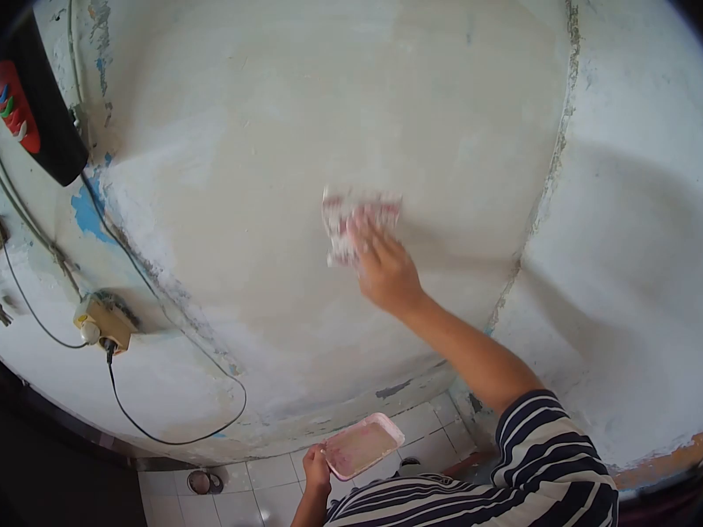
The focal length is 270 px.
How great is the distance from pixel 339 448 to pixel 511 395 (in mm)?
434

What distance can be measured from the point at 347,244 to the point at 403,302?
0.11m

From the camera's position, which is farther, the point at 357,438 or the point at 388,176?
the point at 357,438

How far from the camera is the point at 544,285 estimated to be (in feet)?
2.03

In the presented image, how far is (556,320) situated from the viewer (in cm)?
59.3

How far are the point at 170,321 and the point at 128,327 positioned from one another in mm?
82

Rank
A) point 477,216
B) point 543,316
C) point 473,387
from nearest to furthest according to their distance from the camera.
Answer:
point 473,387 → point 477,216 → point 543,316

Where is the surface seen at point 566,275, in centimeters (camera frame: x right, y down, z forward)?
(55.2, 2.5, 53.2)

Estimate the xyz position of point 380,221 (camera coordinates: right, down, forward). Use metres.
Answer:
(0.043, -0.061, 0.395)

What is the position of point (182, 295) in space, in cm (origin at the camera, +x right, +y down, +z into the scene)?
(-26.9, 4.9, 36.8)

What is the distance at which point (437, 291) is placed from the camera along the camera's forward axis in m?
0.64

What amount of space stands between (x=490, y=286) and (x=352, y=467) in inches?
24.93

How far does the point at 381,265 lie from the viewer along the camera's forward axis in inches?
14.37

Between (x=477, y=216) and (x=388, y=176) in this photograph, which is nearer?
(x=388, y=176)

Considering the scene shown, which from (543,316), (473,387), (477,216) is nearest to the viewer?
(473,387)

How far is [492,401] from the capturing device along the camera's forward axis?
0.33 metres

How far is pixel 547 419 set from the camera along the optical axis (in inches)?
9.15

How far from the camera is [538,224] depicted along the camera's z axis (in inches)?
23.30

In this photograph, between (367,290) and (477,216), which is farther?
(477,216)

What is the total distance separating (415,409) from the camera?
141.7 centimetres

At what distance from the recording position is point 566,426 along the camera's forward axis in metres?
0.19

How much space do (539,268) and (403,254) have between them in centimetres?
52.2

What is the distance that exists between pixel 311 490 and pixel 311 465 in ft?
0.20
